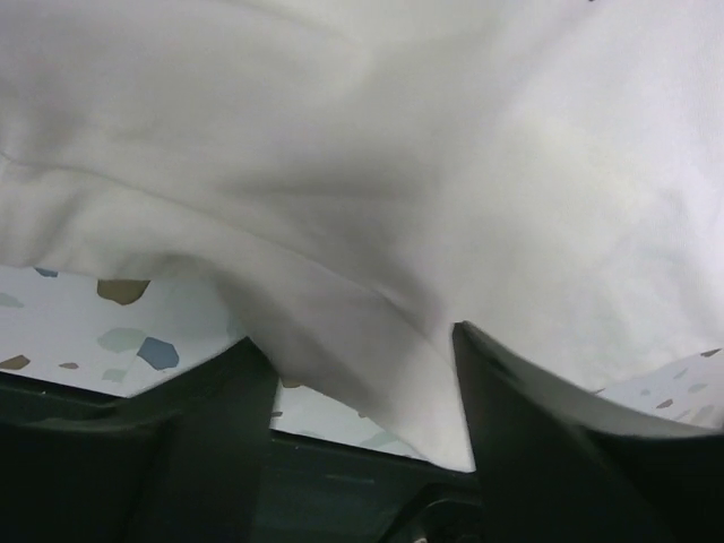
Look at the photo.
Query: Work out how far the spot at (345, 247) is from the camera's viewpoint. Tell me briefly.
Result: I'd say 5.5 inches.
Query: Work out how far the hem at (373, 341) is from the camera's viewpoint. Tell me briefly.
Result: I'd say 6.3 inches.
Query: Work out how far the spot at (19, 402) is from the camera's viewpoint. Tell me briefly.
Result: I'd say 5.6 inches.
Query: Work out how far the spot at (503, 67) is from the camera's viewpoint. Tell me briefly.
Result: I'd say 4.7 inches.
Query: Work out how far the spot at (454, 372) is from the camera's viewpoint. Tell me briefly.
Result: I'd say 7.4 inches.
Query: Work out how far the spot at (462, 525) is from the camera's viewpoint. Tell me briefly.
Result: I'd say 10.6 inches.
Query: From the camera, how far is the spot at (634, 360)? Tell me briefly.
Result: About 8.6 inches from the camera.
